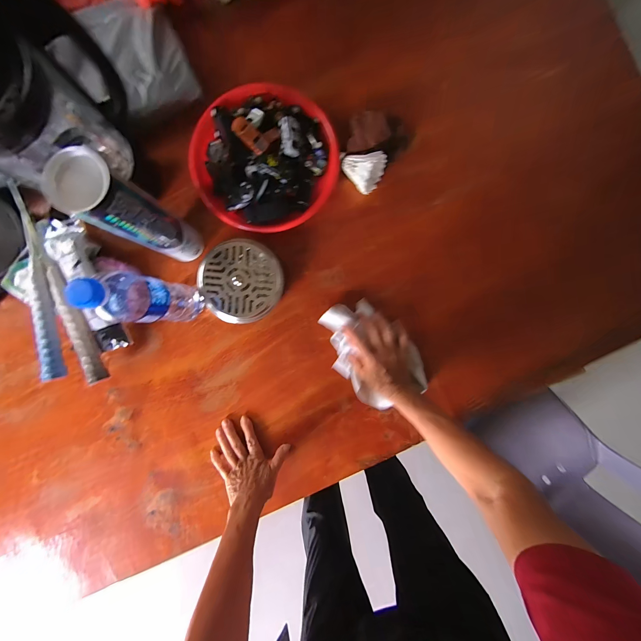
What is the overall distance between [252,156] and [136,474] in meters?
0.62

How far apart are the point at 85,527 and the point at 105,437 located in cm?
17.3

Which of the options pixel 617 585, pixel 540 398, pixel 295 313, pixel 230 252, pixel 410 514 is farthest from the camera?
pixel 540 398

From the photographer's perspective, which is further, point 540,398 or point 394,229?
point 540,398

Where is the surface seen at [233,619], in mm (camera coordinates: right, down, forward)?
(-95, 326, 296)

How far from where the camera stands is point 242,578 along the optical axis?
33.7 cm

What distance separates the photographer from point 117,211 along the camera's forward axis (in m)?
0.30

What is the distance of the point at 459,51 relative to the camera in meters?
0.47

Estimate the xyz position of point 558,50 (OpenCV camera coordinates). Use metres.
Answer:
(0.421, -0.476, 0.478)

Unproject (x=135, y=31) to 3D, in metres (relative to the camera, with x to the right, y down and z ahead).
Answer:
(-0.321, -0.502, 0.470)

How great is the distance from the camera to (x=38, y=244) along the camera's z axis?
1.479ft

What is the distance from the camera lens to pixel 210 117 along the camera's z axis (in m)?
0.47

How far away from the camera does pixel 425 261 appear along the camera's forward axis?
0.56 meters

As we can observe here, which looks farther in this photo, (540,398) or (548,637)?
(540,398)

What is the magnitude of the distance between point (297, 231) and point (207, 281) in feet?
0.60

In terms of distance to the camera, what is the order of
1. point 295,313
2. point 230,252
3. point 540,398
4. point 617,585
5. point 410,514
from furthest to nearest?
1. point 540,398
2. point 410,514
3. point 295,313
4. point 230,252
5. point 617,585

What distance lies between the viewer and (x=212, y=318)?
1.661 feet

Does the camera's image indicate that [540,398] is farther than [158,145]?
Yes

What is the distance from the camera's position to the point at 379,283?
500 millimetres

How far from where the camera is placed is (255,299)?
46.7 centimetres

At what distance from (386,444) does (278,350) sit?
268 millimetres

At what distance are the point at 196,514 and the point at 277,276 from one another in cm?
47.0

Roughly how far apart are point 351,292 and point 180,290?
299 millimetres
